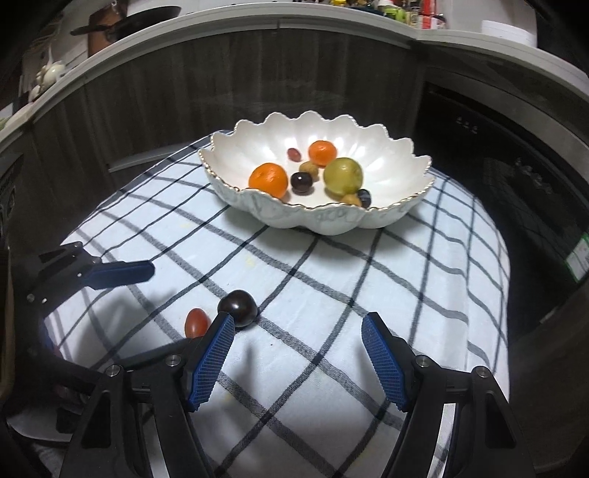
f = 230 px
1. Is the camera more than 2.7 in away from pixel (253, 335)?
yep
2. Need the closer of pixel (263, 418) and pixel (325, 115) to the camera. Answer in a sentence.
It looks like pixel (263, 418) is nearer.
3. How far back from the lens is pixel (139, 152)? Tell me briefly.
Roughly 20.7 in.
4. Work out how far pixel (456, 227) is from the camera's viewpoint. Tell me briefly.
Depth: 9.6 in.
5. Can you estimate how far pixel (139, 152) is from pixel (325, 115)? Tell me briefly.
~22.5 in
